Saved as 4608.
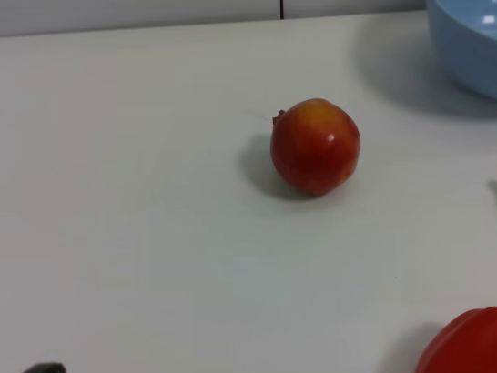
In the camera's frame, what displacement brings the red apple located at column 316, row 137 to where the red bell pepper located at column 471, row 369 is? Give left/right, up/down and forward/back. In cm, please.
right 8.1 cm, down 14.6 cm, back 11.4 cm

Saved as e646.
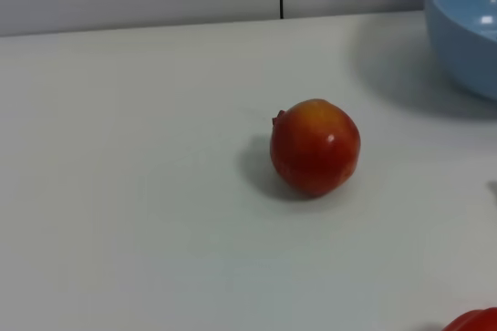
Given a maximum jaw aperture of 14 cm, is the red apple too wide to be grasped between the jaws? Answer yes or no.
no

